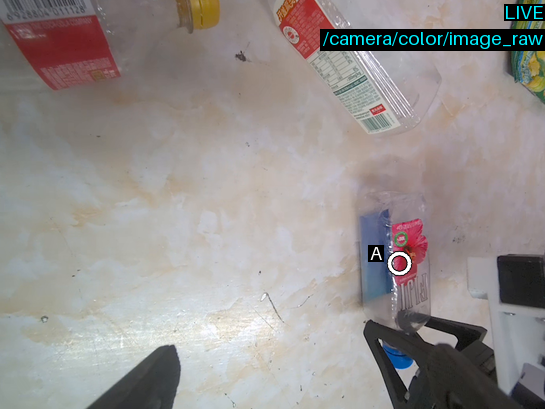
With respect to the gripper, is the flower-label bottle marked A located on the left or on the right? right
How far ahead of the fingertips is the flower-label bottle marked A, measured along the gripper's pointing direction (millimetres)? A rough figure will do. 126
